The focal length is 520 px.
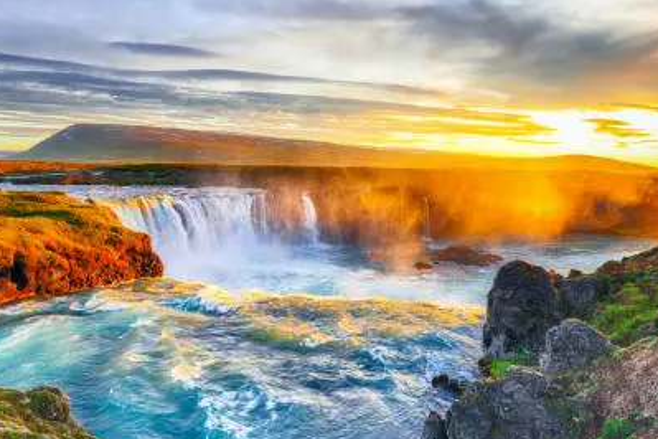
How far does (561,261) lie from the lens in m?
69.1

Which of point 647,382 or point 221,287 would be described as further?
point 221,287

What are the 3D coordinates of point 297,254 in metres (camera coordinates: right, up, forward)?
(-4.16, -4.72, 66.79)

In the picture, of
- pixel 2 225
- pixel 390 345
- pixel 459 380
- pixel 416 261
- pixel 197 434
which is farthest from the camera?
pixel 416 261

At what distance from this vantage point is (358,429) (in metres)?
21.6

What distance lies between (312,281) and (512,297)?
30.6m

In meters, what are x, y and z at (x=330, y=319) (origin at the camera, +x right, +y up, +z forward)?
(0.06, -7.02, 35.88)

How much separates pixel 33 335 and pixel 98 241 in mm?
15372

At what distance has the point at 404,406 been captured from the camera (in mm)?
23630

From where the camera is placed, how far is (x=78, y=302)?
3641 centimetres

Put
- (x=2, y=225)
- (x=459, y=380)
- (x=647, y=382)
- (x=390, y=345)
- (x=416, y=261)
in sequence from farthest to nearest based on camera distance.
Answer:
1. (x=416, y=261)
2. (x=2, y=225)
3. (x=390, y=345)
4. (x=459, y=380)
5. (x=647, y=382)

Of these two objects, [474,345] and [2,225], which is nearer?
[474,345]

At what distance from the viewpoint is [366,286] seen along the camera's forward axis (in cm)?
5091

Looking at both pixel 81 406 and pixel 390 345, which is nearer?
pixel 81 406

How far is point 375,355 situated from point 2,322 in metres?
23.7

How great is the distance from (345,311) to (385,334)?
546cm

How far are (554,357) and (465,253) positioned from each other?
51.6 meters

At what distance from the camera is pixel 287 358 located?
28.8 metres

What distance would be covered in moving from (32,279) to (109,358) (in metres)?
14.6

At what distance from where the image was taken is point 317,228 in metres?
76.3

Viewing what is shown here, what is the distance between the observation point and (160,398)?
77.4 feet

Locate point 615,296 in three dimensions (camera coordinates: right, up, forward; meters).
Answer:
(11.74, -3.23, 22.31)

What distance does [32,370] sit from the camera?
2493 cm
